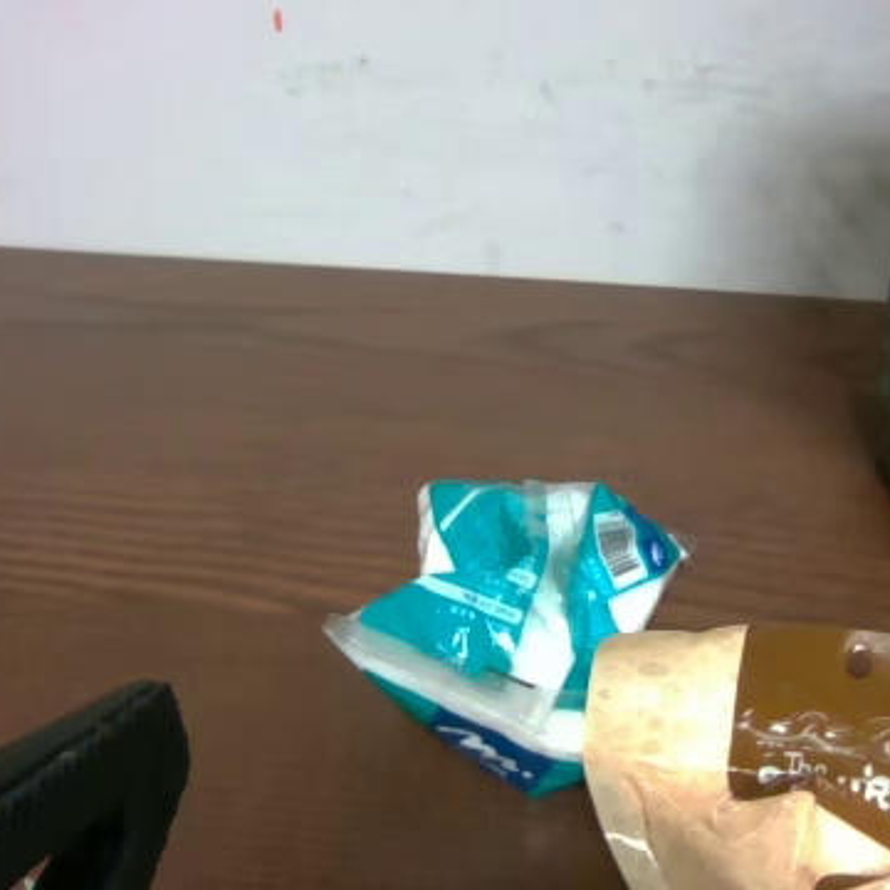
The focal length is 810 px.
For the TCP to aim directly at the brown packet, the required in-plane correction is 6.7 centimetres right and 10.6 centimetres down.
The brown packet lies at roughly 22.7 centimetres from the camera.
